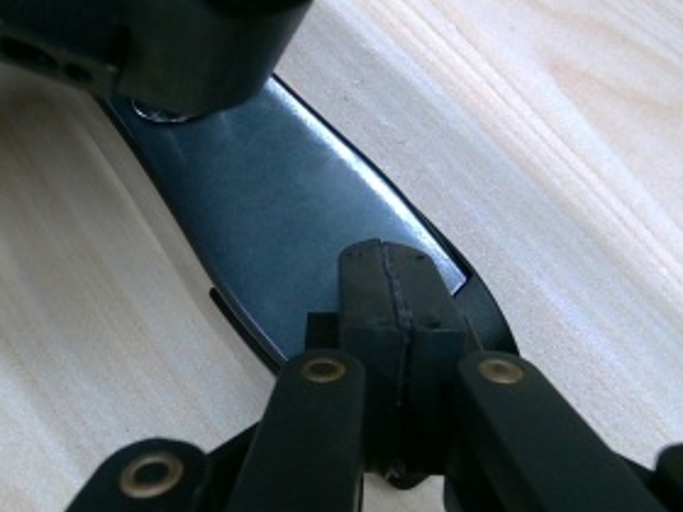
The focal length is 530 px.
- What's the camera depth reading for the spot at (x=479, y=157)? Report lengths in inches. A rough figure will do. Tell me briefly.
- Maybe 6 in.
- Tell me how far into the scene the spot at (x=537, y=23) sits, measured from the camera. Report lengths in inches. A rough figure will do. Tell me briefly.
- Looks like 6 in.
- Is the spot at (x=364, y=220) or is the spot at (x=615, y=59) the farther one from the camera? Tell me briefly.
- The spot at (x=615, y=59).
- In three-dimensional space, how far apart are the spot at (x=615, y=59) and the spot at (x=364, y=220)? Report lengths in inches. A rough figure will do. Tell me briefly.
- I'd say 4 in.
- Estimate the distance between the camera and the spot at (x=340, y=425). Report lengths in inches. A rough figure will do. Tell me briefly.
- 2 in or so.
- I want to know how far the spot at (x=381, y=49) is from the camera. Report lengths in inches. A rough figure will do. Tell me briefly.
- Approximately 6 in.
